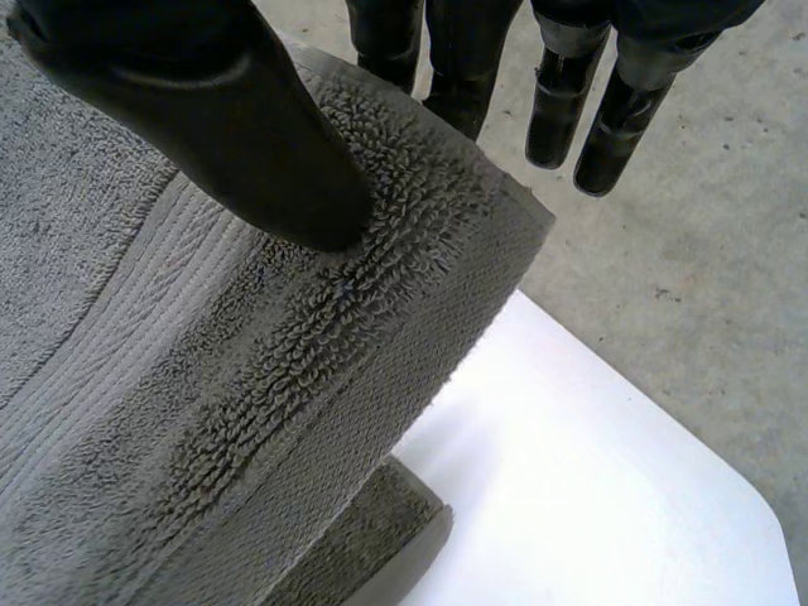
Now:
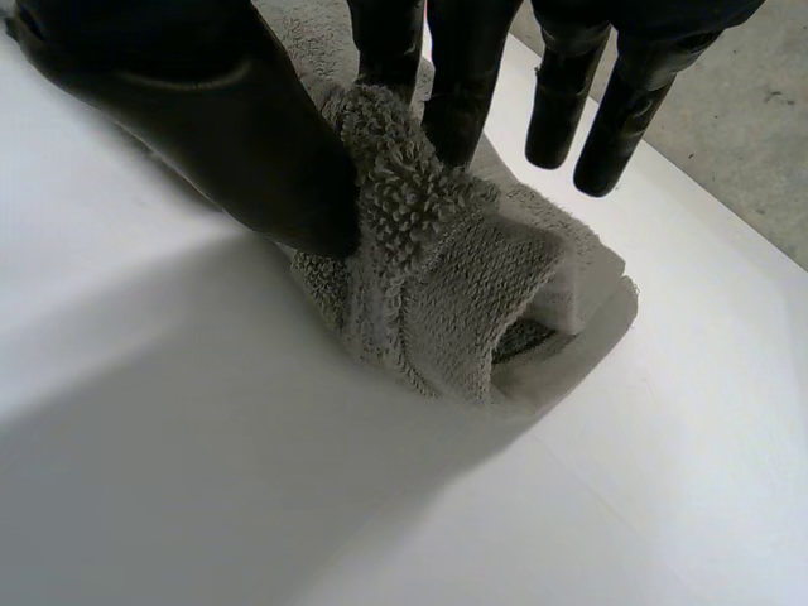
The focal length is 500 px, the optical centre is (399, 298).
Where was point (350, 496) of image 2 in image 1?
out of view
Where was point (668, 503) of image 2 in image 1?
out of view
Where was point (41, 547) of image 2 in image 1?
out of view
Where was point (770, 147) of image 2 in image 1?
[667, 336]
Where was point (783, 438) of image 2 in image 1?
out of view
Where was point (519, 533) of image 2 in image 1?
out of view
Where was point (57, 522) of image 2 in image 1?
out of view
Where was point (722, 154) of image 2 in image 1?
[627, 339]
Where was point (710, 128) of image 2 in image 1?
[613, 315]
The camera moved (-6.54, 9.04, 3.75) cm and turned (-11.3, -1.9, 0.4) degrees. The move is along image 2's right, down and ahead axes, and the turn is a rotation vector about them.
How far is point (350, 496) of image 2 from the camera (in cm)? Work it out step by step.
Same point in image 1: out of view, so can't triangulate
Depth ≈ 17.3 cm
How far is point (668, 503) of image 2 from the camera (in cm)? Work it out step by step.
Same point in image 1: out of view, so can't triangulate
Depth ≈ 23.1 cm
